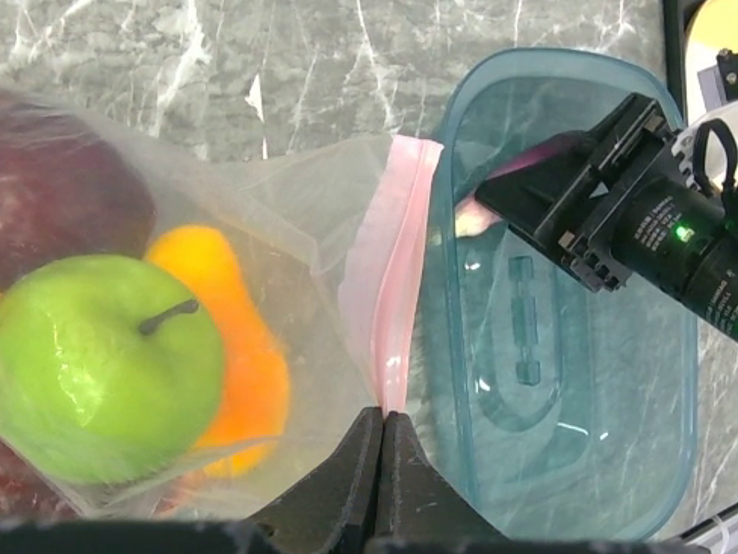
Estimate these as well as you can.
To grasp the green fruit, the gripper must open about 8 cm.
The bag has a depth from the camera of 22 cm.
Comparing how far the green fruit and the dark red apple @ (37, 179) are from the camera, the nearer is the green fruit.
